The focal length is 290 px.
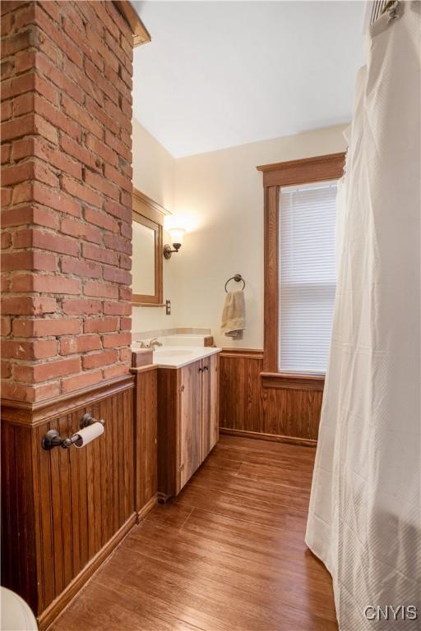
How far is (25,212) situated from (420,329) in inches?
50.7

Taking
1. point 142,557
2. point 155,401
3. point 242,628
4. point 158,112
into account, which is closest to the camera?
point 242,628

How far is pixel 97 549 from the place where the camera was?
1253 mm

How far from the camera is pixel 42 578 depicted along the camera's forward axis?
997 millimetres

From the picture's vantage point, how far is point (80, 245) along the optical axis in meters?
1.17

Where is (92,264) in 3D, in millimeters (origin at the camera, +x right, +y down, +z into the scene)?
(-507, -217, 1229)

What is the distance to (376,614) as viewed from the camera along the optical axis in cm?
82

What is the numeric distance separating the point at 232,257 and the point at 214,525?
2068 millimetres

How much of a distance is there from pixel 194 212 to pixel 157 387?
6.11 ft

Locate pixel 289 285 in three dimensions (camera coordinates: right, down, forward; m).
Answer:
(0.70, -0.27, 2.54)

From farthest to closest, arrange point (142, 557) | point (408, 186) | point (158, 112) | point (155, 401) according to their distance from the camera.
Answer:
point (158, 112) > point (155, 401) > point (142, 557) > point (408, 186)

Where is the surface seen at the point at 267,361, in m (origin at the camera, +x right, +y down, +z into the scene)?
(0.51, 0.41, 2.56)

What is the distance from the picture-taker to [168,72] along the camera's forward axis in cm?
182

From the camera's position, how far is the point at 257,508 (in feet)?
5.42

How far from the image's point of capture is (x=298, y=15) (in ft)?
4.87

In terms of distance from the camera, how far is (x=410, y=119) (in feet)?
2.74

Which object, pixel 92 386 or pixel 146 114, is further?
pixel 146 114

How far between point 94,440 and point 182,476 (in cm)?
75

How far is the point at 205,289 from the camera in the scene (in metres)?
2.82

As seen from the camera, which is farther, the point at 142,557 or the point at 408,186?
the point at 142,557

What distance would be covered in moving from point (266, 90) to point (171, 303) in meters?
1.84

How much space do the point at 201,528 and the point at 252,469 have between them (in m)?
0.68

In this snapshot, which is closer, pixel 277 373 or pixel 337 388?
pixel 337 388
